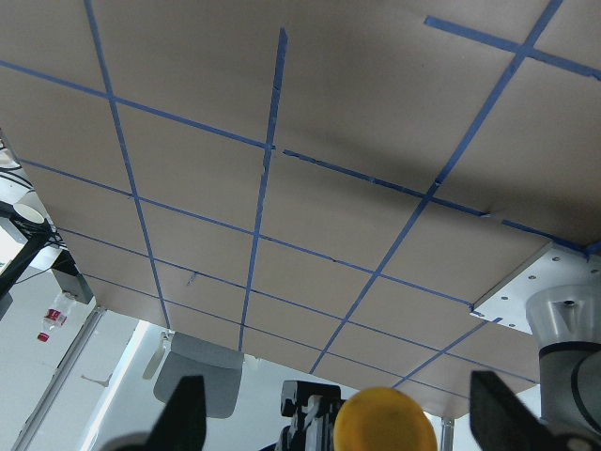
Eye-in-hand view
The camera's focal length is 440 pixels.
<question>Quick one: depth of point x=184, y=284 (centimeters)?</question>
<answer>about 110.0 cm</answer>
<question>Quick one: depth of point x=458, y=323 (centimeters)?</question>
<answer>about 89.8 cm</answer>
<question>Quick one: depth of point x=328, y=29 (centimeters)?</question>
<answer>about 46.4 cm</answer>
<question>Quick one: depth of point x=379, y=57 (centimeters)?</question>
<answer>about 47.4 cm</answer>
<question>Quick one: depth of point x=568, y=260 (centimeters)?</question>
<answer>about 64.0 cm</answer>
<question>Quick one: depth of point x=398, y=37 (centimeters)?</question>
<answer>about 44.9 cm</answer>
